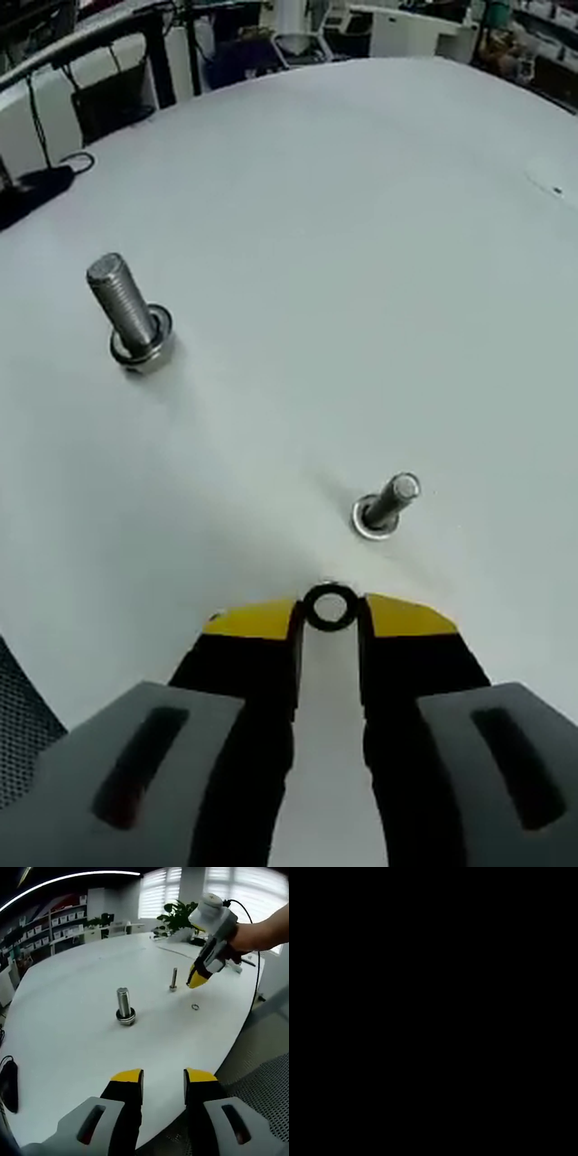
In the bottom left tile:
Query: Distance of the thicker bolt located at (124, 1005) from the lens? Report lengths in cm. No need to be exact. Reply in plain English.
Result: The thicker bolt located at (124, 1005) sits 21 centimetres from the camera.
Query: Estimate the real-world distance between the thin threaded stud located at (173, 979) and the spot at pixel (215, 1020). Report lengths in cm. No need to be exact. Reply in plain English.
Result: The spot at pixel (215, 1020) lies at a distance from the thin threaded stud located at (173, 979) of about 14 centimetres.
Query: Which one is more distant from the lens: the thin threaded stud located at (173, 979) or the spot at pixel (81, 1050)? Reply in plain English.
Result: When the thin threaded stud located at (173, 979) and the spot at pixel (81, 1050) are compared by camera distance, the farther is the thin threaded stud located at (173, 979).
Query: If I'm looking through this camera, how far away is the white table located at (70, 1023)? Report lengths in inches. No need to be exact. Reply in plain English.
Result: From the viewpoint of this photo, the white table located at (70, 1023) is 9 inches away.
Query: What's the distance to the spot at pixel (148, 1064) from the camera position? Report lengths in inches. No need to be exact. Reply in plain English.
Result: From the viewpoint of this photo, the spot at pixel (148, 1064) is 7 inches away.
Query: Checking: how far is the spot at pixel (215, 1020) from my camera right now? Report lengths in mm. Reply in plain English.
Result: The spot at pixel (215, 1020) appears at a camera distance of 237 millimetres.
